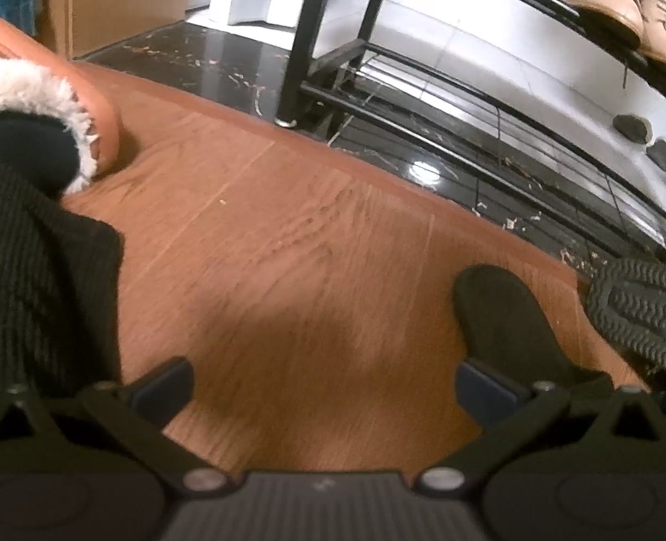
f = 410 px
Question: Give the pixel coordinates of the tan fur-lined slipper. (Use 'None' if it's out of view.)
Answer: (x=30, y=74)

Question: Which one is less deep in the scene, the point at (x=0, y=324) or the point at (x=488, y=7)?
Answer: the point at (x=0, y=324)

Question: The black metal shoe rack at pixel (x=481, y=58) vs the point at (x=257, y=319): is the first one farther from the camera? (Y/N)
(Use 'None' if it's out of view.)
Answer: Y

